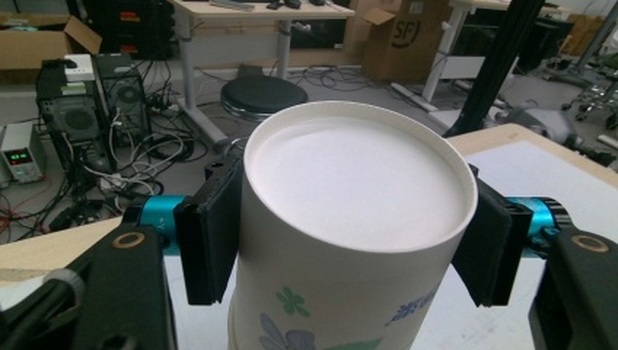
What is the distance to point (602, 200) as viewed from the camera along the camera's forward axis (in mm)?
478

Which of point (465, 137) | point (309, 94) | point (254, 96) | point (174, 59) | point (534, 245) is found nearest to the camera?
point (534, 245)

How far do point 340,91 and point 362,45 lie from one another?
0.733 meters

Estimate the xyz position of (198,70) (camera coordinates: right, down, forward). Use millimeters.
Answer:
(-814, -768, 2330)

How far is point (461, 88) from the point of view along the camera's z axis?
9.238 ft

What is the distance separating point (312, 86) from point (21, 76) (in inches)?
69.37

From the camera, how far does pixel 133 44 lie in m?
2.234

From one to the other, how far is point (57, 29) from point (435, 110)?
8.064ft

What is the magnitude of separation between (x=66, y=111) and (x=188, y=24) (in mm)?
665

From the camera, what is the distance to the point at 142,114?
4.598 feet

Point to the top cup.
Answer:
(350, 219)

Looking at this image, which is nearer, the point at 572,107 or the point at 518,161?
the point at 518,161

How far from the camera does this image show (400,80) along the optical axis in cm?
263.6

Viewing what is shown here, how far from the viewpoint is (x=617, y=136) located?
2257 mm

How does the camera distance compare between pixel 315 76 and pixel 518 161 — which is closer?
pixel 518 161

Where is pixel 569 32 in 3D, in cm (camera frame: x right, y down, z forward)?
(328.3, -179.2, 396.5)

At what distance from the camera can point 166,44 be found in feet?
7.611

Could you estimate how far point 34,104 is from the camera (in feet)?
5.487
